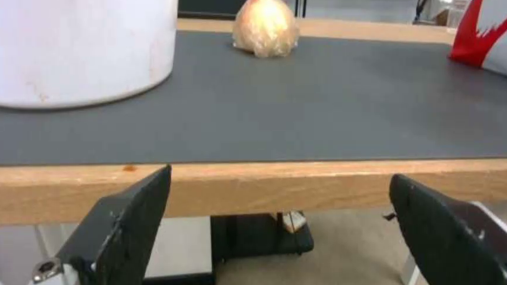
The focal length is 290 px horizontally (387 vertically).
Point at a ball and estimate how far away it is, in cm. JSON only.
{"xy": [265, 26], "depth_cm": 38.3}
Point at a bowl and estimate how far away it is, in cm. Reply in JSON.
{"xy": [76, 35], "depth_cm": 21.9}
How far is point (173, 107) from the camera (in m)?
0.27
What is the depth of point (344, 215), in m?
1.55
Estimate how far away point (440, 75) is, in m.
0.41
